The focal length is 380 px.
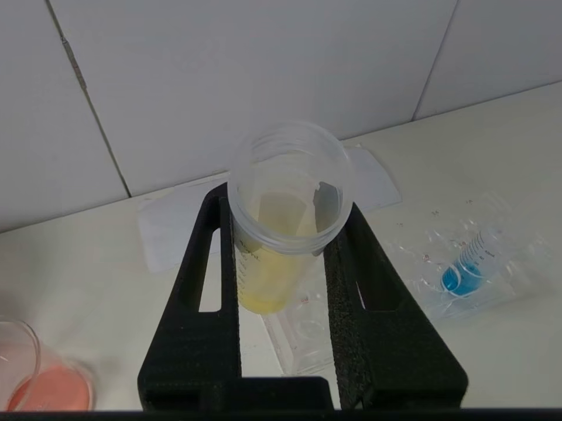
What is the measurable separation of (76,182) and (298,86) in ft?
0.893

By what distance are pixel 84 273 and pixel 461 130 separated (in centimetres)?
51.3

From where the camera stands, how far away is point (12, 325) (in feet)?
0.793

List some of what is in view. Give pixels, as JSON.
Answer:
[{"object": "slim clear plastic test tube", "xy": [278, 245]}]

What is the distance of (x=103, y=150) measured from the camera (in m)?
0.385

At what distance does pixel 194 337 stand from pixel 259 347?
0.954 feet

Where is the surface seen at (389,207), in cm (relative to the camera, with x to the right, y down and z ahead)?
(12.4, -0.3, 45.0)

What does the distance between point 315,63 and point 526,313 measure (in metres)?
0.325

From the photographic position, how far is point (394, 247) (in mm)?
417

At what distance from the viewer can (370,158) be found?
19.58 inches

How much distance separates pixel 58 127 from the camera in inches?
13.59

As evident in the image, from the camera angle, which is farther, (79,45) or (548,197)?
(548,197)

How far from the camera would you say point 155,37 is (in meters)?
0.322

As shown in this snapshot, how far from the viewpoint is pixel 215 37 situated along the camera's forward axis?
345mm

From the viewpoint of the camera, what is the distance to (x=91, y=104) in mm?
345

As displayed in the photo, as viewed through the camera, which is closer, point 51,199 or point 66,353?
point 66,353

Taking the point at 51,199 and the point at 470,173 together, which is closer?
the point at 51,199

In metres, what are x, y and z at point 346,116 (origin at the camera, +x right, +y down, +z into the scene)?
(0.083, -0.122, 0.494)
